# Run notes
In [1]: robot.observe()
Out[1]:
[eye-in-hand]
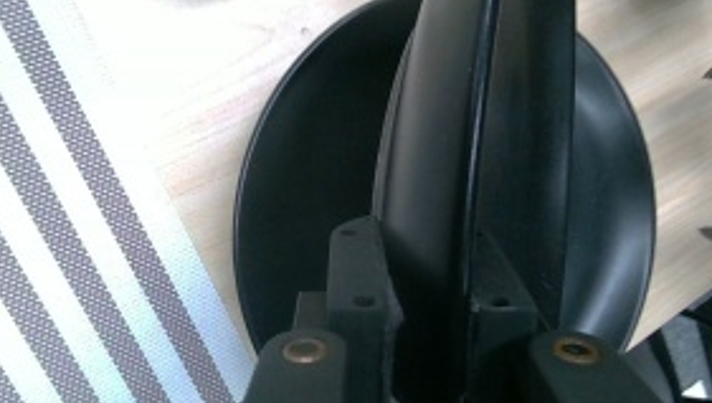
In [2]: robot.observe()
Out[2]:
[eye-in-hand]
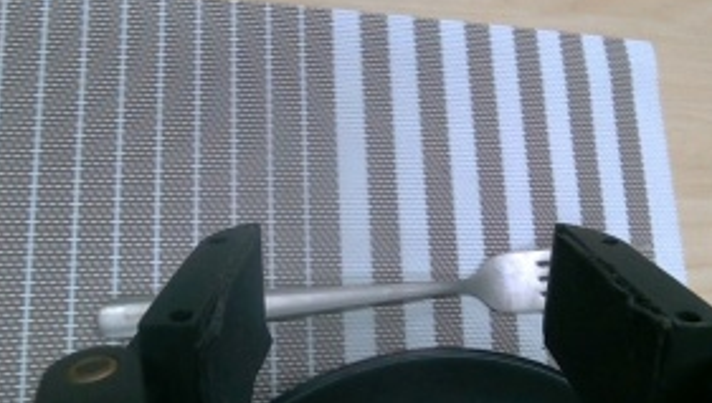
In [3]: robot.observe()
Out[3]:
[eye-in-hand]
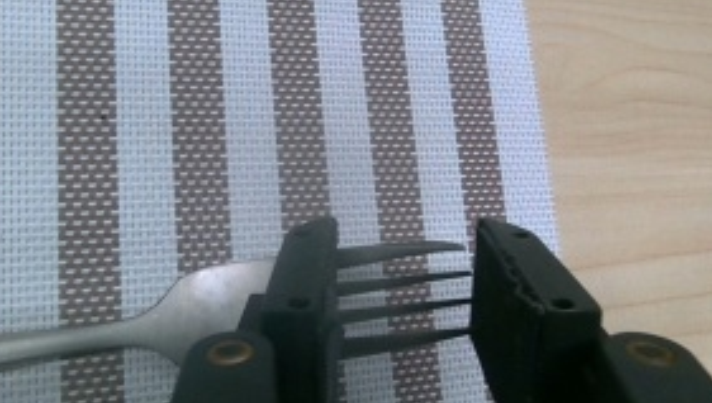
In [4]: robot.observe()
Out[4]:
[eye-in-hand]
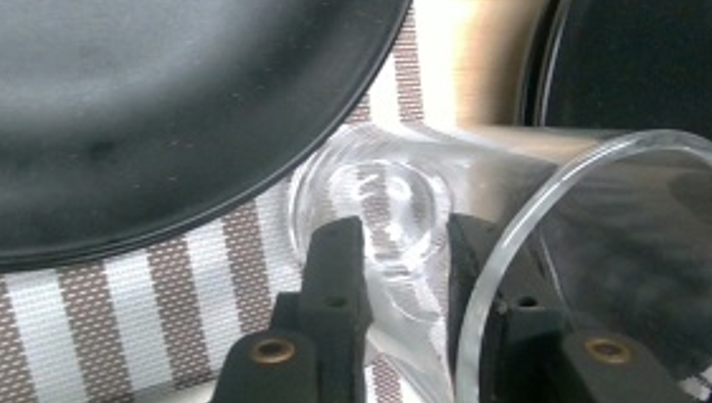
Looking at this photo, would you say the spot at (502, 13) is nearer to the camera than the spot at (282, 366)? No.
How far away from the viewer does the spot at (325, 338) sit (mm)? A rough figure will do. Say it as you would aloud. Seventy-seven millimetres.
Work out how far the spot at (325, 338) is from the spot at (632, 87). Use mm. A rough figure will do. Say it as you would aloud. Two hundred eighteen millimetres.
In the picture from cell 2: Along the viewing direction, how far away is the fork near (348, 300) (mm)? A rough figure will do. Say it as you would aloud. One hundred ninety-five millimetres.
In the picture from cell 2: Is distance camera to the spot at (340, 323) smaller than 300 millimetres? Yes.
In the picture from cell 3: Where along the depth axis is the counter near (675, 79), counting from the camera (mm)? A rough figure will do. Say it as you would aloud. One hundred sixty-six millimetres.
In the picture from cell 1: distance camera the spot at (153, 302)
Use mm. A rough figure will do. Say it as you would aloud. Two hundred twenty-two millimetres.
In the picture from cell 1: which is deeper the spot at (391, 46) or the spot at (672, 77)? The spot at (672, 77).
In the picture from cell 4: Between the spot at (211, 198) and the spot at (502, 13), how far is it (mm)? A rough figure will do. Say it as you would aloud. One hundred forty-four millimetres.
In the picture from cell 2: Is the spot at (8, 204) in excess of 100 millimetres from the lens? Yes.
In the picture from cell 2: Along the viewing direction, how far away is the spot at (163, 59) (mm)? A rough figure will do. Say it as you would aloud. One hundred ninety-nine millimetres.
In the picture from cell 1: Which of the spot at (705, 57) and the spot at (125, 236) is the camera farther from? The spot at (705, 57).
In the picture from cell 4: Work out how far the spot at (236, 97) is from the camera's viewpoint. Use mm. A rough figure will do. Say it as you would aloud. One hundred forty-six millimetres.
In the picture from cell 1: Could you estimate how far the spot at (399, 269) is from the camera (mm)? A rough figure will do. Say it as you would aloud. Ninety-four millimetres.
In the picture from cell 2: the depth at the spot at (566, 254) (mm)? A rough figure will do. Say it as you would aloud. Ninety-six millimetres.
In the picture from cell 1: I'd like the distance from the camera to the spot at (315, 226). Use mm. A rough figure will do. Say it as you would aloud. Two hundred thirty-one millimetres.
